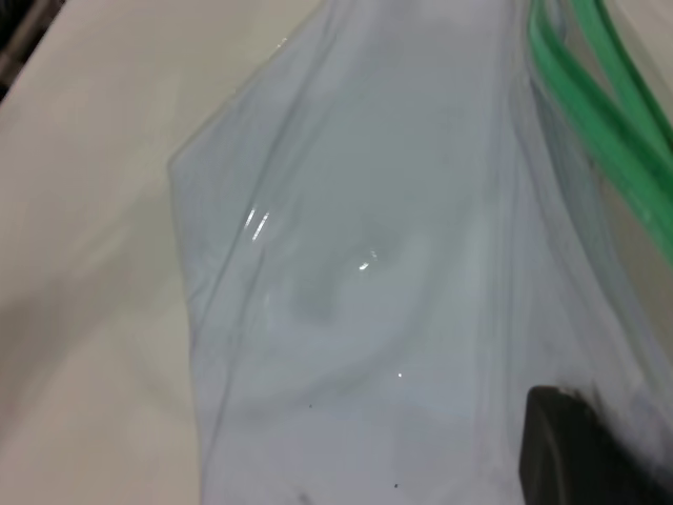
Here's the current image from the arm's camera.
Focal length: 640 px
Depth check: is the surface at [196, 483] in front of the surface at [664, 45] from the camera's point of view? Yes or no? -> no
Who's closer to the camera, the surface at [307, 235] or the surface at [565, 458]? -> the surface at [565, 458]
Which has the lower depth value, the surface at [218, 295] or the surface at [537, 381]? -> the surface at [537, 381]
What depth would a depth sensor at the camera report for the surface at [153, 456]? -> approximately 29.6 cm
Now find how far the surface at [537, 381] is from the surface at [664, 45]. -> approximately 11.0 cm
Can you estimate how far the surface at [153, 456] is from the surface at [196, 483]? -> approximately 3.6 cm
